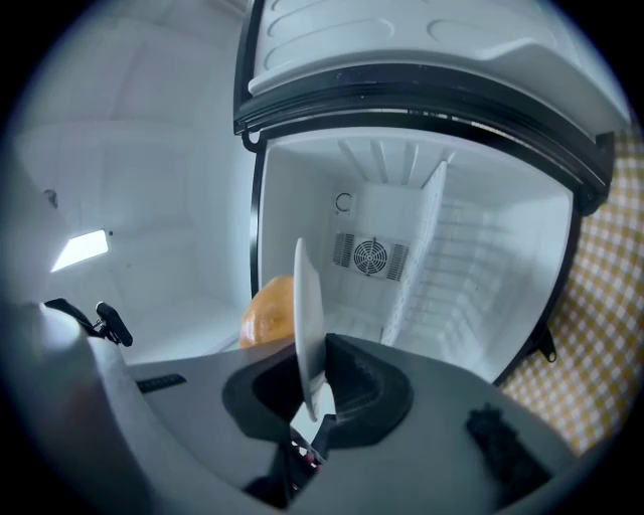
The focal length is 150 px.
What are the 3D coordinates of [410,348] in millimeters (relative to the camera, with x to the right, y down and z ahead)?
(241, 254, 356)

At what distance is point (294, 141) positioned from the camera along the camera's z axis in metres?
0.212

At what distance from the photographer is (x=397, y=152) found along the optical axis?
18.6 centimetres

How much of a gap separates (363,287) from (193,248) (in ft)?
10.618

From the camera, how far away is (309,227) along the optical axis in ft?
1.264

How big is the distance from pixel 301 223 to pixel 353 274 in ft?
0.718

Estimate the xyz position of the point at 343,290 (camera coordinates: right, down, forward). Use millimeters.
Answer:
(64, 104, 478)

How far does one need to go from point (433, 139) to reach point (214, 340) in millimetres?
2602

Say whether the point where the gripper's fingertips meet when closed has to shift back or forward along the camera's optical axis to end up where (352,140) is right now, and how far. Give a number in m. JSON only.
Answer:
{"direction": "forward", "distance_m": 0.078}

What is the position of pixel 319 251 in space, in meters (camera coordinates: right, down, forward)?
(-0.013, -0.018, 0.462)

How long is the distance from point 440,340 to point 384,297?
23.3 cm

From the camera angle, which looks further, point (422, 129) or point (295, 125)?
point (295, 125)

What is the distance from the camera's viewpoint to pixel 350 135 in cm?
17.4

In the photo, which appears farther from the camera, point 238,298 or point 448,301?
point 238,298

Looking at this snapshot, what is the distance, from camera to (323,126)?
178mm

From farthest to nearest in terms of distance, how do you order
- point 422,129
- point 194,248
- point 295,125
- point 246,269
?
1. point 194,248
2. point 246,269
3. point 295,125
4. point 422,129

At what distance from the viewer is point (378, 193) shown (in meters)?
0.382

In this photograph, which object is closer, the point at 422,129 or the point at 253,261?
the point at 422,129

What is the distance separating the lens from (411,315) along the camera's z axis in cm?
40.3

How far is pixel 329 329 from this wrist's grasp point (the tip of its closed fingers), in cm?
32.9

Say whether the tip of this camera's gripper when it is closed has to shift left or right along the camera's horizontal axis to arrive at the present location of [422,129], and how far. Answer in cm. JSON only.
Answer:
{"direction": "right", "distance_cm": 12.4}

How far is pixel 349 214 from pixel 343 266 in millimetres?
156

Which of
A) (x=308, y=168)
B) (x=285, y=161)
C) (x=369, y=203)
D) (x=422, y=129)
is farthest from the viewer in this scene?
(x=369, y=203)

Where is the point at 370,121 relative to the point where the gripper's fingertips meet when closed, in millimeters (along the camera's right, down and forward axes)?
(67, -227, 43)

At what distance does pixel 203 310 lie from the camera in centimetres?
216.6

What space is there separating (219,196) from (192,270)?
5.418ft

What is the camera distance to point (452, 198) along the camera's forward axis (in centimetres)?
29.9
